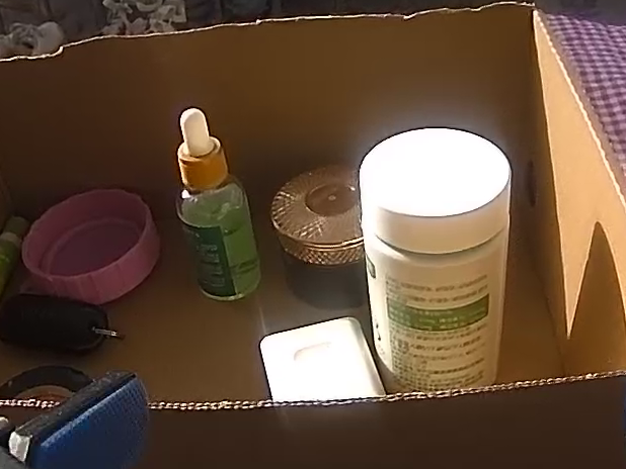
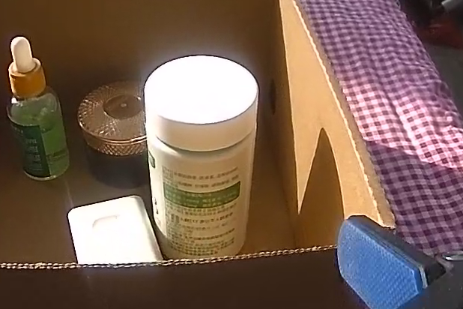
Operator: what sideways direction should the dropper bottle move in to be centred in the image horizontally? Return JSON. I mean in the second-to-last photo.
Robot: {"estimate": "right"}
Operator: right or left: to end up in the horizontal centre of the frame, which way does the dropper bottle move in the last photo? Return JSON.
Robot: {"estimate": "right"}
